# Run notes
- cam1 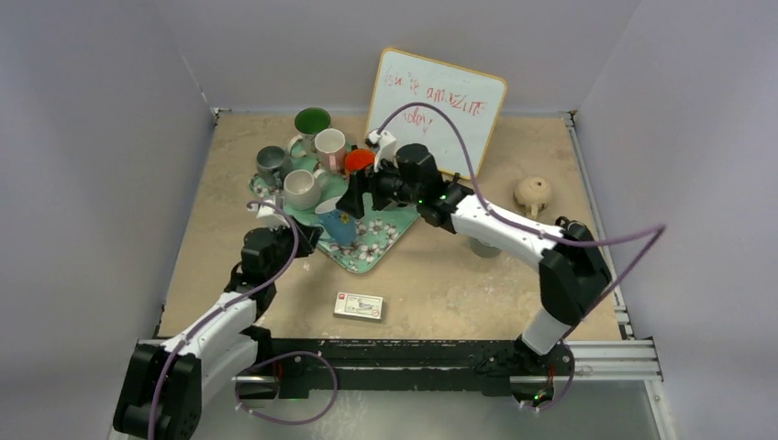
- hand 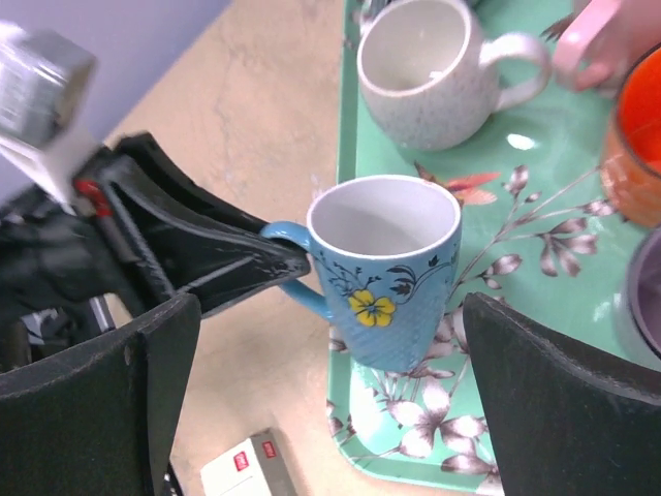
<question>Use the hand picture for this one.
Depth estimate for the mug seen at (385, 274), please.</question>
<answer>About 21.1 cm.</answer>
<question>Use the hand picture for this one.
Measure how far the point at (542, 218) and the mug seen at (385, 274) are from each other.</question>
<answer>About 16.3 cm.</answer>
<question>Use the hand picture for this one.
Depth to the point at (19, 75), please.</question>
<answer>About 18.0 cm.</answer>
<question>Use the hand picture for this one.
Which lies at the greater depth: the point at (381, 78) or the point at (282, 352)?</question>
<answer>The point at (282, 352).</answer>
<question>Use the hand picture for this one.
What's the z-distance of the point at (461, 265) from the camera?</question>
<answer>About 32.9 cm.</answer>
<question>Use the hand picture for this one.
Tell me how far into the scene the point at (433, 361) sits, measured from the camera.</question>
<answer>About 32.0 cm.</answer>
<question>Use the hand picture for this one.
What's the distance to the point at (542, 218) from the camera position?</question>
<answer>About 31.2 cm.</answer>
